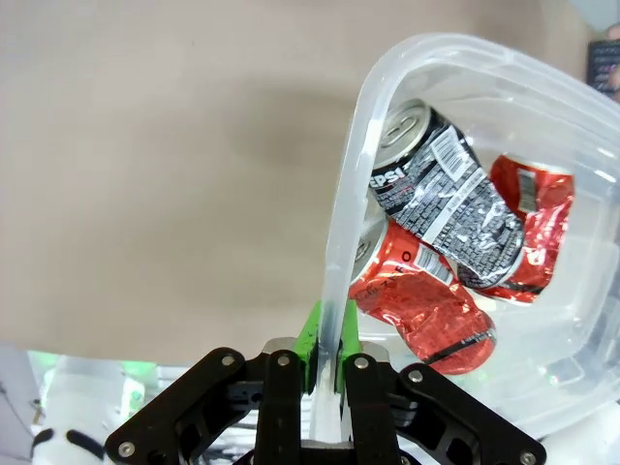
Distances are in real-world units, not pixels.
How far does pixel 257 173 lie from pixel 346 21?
18.2cm

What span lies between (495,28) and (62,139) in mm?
516

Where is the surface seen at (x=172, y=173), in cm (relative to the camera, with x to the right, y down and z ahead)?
(-12.9, -6.0, 31.0)

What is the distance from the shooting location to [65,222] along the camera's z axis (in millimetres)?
290

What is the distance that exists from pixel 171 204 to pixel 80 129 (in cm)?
11.9

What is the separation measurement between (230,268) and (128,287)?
0.111 m

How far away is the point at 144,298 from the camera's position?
0.338 m

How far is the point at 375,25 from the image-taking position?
12.47 inches

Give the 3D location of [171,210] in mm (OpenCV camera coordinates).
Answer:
(-133, -26, 320)

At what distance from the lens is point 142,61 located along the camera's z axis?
268 mm

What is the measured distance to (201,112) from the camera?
30.0 cm

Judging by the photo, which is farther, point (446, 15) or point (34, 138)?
point (446, 15)

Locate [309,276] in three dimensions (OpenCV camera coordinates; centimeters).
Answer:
(-0.1, 4.3, 38.5)

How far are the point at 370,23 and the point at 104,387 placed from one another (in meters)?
0.588

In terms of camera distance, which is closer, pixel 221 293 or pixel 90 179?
pixel 90 179

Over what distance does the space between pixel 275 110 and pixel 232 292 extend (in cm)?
19.1

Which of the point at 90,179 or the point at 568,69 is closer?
the point at 90,179

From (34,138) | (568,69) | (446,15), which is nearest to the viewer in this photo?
(34,138)

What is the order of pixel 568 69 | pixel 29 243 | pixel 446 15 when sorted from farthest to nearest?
pixel 568 69, pixel 446 15, pixel 29 243

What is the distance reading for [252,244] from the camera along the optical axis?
35.5cm

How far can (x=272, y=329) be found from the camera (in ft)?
1.290

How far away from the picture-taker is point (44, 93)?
0.806 ft

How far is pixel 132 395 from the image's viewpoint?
47.1 centimetres
